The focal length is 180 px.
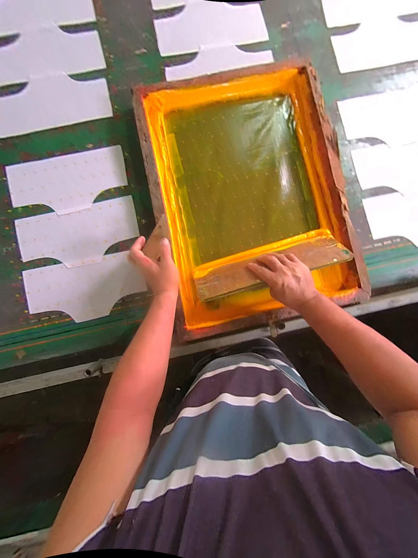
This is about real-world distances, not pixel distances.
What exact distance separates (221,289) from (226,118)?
0.518 m

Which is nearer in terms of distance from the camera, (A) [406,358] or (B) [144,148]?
(A) [406,358]

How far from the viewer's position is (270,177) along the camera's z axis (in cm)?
53.8

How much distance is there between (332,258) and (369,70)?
0.652 m

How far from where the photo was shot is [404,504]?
0.156 meters

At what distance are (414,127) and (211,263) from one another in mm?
762

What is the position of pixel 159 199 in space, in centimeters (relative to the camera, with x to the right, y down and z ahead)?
(-12.9, -20.6, 47.9)

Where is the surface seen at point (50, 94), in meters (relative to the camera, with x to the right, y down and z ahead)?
(-0.470, -0.547, 0.546)

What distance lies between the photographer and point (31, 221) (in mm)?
529

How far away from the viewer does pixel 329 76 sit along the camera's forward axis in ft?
1.873

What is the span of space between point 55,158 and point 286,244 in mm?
704

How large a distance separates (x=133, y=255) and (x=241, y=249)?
0.946 ft

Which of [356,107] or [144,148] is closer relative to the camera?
[144,148]

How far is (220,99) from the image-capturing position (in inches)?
21.53

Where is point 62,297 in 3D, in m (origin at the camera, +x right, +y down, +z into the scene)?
(-0.411, 0.051, 0.517)

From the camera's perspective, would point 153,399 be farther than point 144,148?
No

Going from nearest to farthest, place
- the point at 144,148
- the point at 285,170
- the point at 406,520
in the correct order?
the point at 406,520
the point at 144,148
the point at 285,170

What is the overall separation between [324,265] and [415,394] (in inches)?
10.57

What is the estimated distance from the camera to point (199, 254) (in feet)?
1.722

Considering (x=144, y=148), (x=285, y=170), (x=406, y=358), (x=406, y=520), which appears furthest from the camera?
(x=285, y=170)

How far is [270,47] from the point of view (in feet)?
1.886

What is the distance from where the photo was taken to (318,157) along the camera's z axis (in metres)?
0.527

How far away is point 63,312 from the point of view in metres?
0.514
